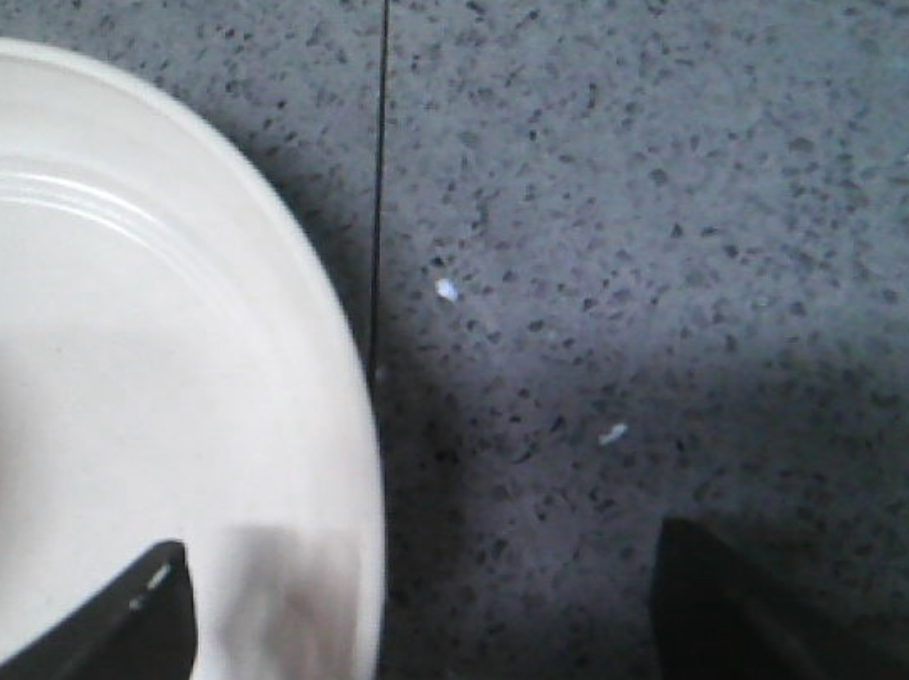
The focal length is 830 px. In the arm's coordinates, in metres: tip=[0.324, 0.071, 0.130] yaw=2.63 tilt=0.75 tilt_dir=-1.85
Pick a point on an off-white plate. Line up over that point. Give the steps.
Off-white plate: at (121, 365)
Where the gripper would land: (458, 603)
Offset right in the image ≈ -0.059 m
Offset up in the image ≈ 0.044 m
Image right, in the arm's axes = (cos(yaw), sin(yaw)) = (cos(2.63), sin(2.63)) = (-0.872, 0.490)
Image up, in the arm's axes = (-sin(yaw), cos(yaw)) = (-0.490, -0.872)
Move = offset right × image right + offset up × image up = -0.059 × (-0.872, 0.490) + 0.044 × (-0.490, -0.872) = (0.030, -0.067) m
New position = tip + move = (0.324, 0.071) + (0.030, -0.067) = (0.354, 0.004) m
Length of the move = √(0.030² + (-0.067)²) = 0.073 m
Lined up before the move (within 0.02 m)? 0.073 ≥ 0.02, so no
